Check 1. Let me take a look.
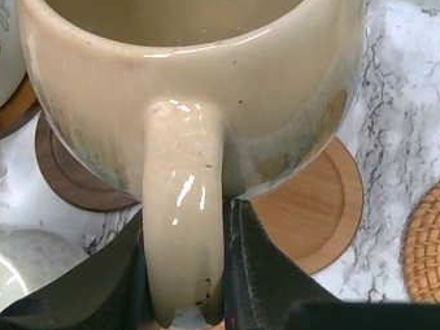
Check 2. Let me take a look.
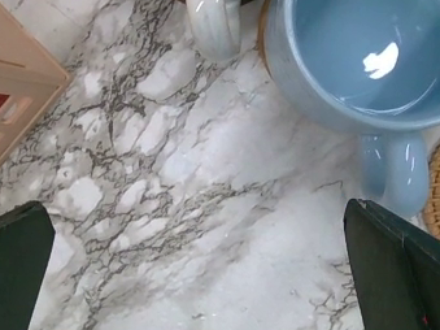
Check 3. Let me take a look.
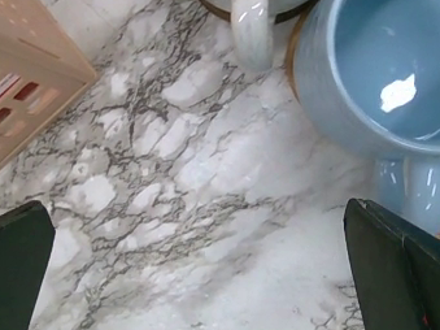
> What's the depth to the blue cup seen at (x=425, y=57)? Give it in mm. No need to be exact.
274 mm
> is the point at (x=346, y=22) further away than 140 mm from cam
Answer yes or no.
Yes
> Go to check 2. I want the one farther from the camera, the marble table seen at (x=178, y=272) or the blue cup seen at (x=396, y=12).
The marble table
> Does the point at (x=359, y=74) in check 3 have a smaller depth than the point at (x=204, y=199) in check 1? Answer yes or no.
No
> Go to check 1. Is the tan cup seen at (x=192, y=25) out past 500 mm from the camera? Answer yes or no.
No
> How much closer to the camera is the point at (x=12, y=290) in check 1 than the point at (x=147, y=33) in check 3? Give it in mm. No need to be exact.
42 mm
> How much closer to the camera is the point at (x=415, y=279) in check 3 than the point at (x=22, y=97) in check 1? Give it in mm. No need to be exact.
203 mm
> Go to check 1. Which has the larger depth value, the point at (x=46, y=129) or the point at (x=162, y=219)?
The point at (x=46, y=129)
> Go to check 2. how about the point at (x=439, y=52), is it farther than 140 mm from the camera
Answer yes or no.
Yes
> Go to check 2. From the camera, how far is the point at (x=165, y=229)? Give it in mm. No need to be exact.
307 mm
